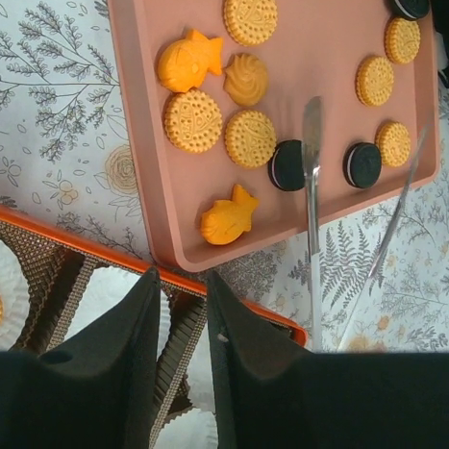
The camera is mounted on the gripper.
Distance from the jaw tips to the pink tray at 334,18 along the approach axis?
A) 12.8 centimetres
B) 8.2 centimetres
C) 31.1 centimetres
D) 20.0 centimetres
C
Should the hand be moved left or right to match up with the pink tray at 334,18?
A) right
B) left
A
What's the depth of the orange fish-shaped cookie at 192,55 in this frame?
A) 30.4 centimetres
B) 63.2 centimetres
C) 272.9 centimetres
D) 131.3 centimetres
A
